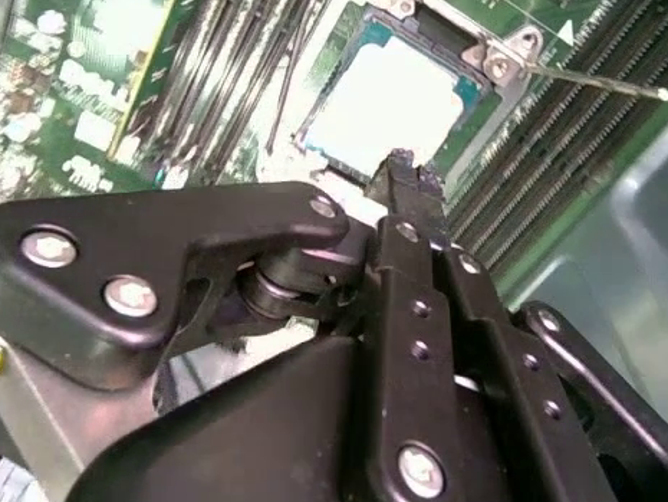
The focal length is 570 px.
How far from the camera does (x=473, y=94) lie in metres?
0.201

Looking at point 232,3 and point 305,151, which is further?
point 305,151

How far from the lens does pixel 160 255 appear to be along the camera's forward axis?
0.264 feet

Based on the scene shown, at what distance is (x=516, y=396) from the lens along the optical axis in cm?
8.4

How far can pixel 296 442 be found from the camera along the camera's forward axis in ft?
0.220

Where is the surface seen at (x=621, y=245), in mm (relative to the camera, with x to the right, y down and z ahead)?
(105, -2, 203)

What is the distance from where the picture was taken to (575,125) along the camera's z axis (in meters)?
0.207

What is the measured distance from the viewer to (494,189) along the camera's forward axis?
8.80 inches

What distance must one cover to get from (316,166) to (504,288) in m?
0.099

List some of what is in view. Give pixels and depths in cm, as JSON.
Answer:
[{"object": "cpu", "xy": [382, 111], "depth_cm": 20.5}]

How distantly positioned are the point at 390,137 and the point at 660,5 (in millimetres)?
100

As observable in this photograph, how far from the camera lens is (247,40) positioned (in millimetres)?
200

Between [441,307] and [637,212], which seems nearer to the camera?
[441,307]

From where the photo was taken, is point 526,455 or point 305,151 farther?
point 305,151

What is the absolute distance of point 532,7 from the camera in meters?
0.187

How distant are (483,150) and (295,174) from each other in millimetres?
73

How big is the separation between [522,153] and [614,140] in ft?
0.112

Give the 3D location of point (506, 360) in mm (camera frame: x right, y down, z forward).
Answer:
(28, 17, 91)
